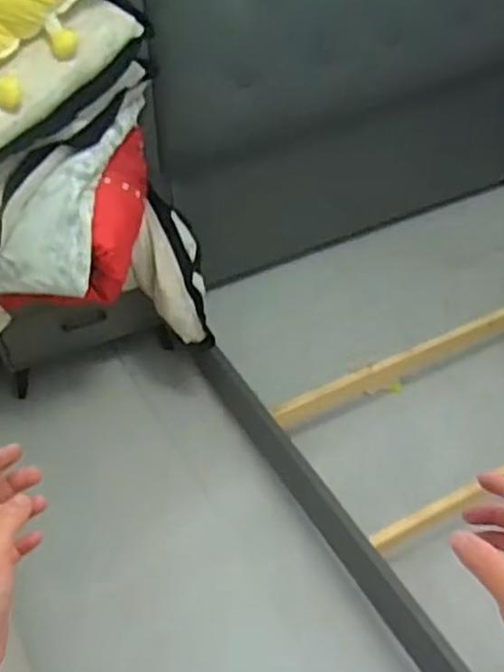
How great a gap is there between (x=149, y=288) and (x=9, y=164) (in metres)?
0.491

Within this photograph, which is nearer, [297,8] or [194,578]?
[194,578]

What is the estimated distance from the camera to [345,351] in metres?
2.223

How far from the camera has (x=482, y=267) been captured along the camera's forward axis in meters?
2.251

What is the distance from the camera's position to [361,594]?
1.450 meters

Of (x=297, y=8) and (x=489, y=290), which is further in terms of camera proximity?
(x=489, y=290)

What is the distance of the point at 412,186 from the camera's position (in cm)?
221.3

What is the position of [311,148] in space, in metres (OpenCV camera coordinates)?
(0.166, -0.516, 2.047)

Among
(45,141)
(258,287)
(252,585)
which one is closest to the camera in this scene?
(45,141)

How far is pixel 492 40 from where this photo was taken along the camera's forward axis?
86.52 inches

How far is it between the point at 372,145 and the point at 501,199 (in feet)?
1.521

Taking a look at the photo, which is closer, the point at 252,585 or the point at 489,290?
the point at 252,585

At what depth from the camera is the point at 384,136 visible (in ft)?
7.016

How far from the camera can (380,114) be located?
2.113 m

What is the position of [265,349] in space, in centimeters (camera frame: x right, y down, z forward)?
(4.1, 5.7, 215.0)

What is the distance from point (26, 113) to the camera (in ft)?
4.247

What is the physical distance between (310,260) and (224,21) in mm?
724

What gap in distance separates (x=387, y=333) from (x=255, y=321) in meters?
0.453

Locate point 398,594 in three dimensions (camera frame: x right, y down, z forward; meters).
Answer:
(0.312, 0.553, 1.352)

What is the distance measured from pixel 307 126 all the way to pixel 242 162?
0.225 metres

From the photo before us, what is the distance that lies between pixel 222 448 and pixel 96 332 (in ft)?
1.549

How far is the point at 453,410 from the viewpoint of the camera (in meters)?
1.939

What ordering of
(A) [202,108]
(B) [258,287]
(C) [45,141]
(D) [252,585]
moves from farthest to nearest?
(B) [258,287] → (A) [202,108] → (D) [252,585] → (C) [45,141]
